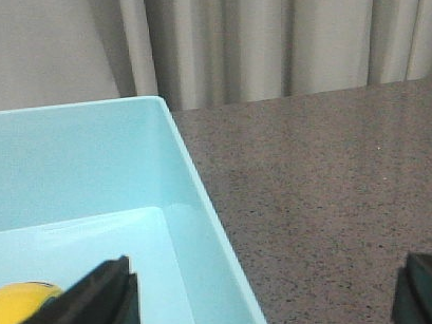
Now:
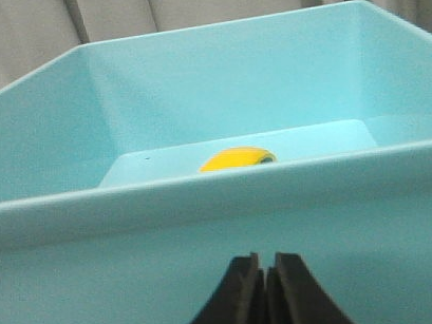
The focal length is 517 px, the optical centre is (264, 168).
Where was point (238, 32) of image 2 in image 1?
[24, 122]
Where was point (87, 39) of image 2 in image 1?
out of view
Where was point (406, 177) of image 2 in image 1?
out of view
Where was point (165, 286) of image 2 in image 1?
out of view
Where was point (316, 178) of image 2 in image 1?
out of view
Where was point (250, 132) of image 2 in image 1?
[42, 221]
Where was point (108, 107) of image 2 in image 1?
out of view
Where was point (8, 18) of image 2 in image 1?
out of view
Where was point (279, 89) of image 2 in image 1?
[74, 178]
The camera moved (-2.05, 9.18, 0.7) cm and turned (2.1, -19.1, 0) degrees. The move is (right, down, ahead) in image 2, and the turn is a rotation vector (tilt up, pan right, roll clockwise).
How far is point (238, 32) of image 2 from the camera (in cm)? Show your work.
Match in image 1: (24, 122)
Lens distortion: small
Corrected for the turn = (24, 122) rotated by (-2.1, 19.1, 0) degrees = (212, 144)
Shift in y = 144 - 32 = 112 px
Pixels from centre = 144 - 168 = -24 px
Depth = (focal length * move down - pixels from centre * move ahead) / shift = (517 * 9.18 - (-24) * 0.7) / 112 = (4746.06 - (-16.8)) / 112 = 4762.86 / 112 = 42.5 cm
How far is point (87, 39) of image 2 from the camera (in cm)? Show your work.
Match in image 1: out of view, so can't triangulate
Estimated depth ≈ 64.7 cm
